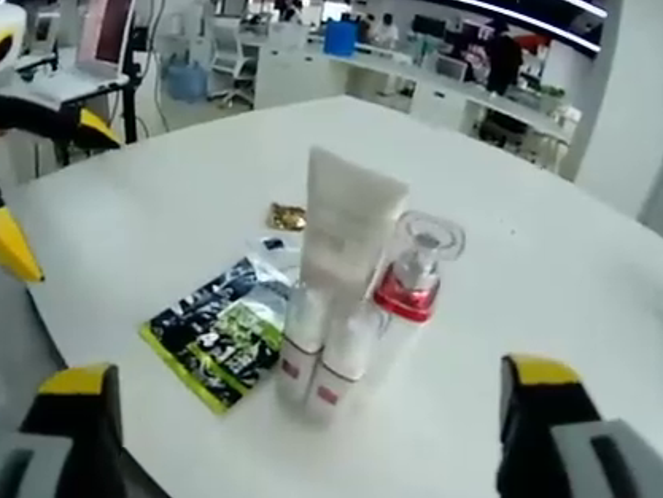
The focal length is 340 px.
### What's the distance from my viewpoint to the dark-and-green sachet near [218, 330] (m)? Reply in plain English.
Looking through the camera, the dark-and-green sachet near [218, 330] is about 0.28 m away.

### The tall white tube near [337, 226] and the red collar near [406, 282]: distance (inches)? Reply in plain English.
Straight-line distance, the tall white tube near [337, 226] to the red collar near [406, 282]: 2 in.

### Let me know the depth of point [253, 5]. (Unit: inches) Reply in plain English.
Relative to the camera, point [253, 5] sits at a depth of 170 in.

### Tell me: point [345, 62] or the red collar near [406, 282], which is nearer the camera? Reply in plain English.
Between point [345, 62] and the red collar near [406, 282], the one more in the foreground is the red collar near [406, 282].

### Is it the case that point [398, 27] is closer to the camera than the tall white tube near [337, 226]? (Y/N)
N

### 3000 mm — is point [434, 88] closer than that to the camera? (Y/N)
Y

